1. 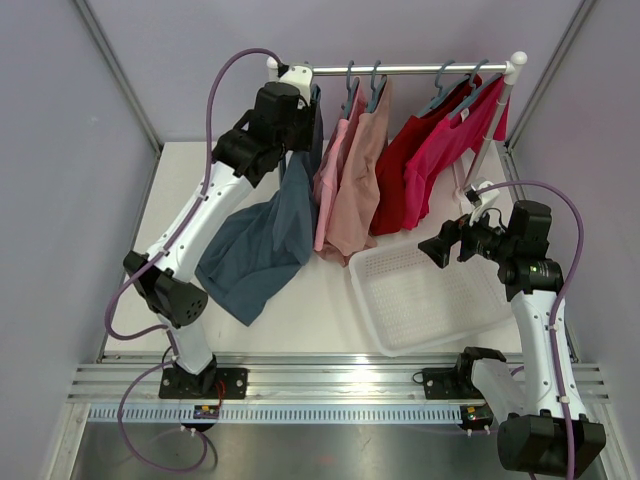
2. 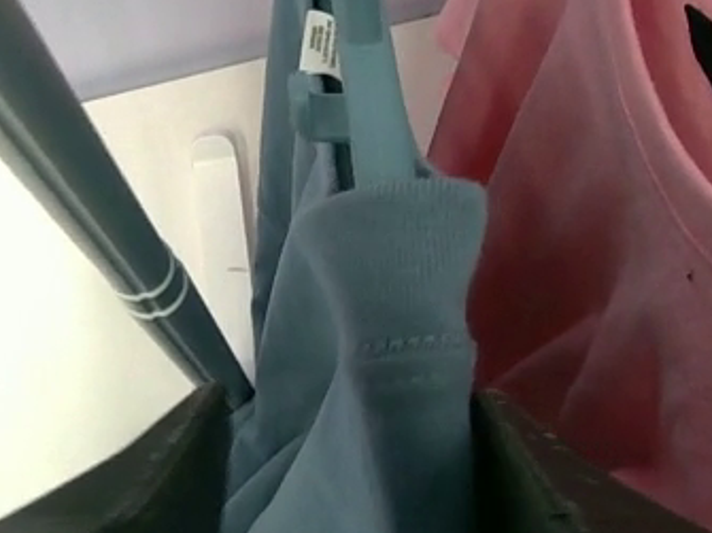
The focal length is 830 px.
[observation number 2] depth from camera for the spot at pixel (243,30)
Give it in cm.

57.8

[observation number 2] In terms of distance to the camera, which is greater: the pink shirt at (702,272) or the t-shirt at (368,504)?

pink shirt

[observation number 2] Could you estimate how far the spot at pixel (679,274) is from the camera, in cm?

20.0

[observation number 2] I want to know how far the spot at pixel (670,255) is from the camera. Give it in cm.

20.4

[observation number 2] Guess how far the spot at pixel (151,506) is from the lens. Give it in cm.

8.9

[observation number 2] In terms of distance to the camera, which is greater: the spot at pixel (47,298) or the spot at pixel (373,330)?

spot at pixel (47,298)

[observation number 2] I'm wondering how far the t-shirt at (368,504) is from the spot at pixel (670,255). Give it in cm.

11.7

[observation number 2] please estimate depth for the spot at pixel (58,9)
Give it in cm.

51.6

